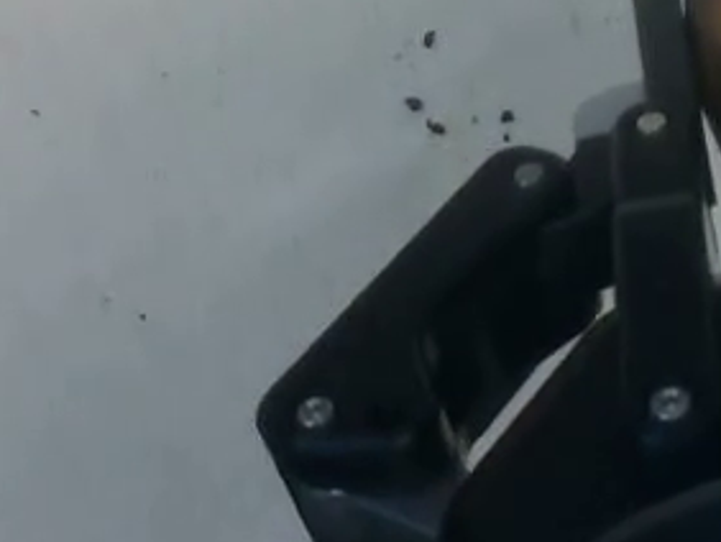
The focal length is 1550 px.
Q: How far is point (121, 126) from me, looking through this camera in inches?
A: 18.9 inches.
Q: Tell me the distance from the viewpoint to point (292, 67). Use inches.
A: 18.1 inches.
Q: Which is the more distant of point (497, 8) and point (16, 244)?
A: Point (16, 244).
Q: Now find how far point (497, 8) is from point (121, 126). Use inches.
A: 4.8 inches.
